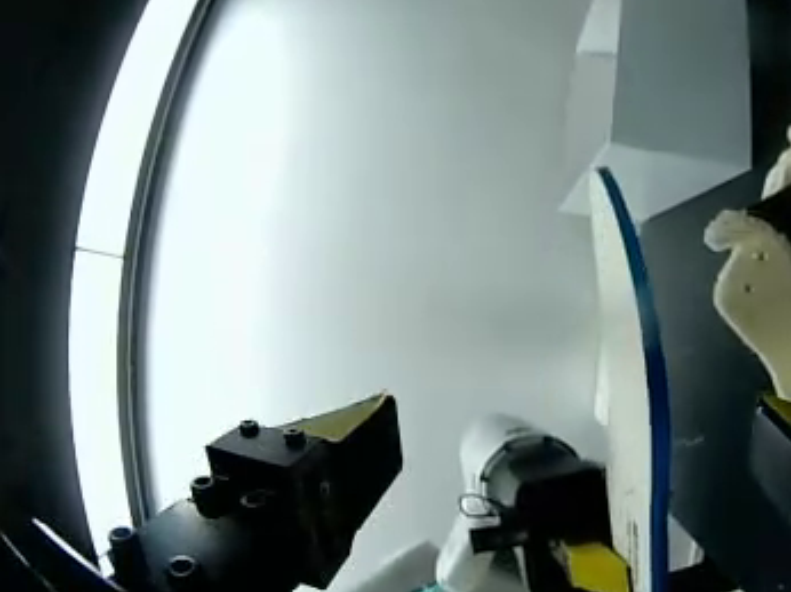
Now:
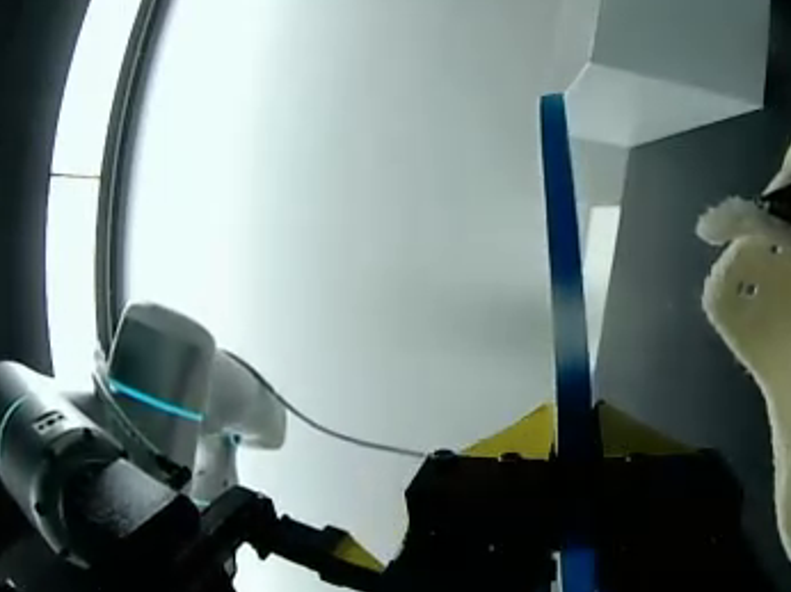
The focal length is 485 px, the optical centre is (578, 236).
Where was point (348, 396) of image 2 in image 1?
hidden
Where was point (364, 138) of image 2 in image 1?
[383, 228]
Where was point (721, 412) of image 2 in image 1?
[739, 428]
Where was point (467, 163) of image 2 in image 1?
[483, 251]
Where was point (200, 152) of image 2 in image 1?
[221, 236]
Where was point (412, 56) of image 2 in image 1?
[427, 149]
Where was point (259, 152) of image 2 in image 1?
[280, 239]
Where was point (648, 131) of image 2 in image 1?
[656, 203]
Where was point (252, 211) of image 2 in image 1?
[274, 296]
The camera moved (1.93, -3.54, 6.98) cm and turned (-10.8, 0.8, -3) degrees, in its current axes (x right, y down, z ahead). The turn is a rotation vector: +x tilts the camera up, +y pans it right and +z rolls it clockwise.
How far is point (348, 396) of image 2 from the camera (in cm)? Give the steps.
Match in image 1: hidden, so can't triangulate
Estimated depth ~ 153.7 cm
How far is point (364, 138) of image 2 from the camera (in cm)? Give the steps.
Match in image 1: (383, 228)
Lens distortion: too large to triangulate
Estimated depth ~ 146.7 cm
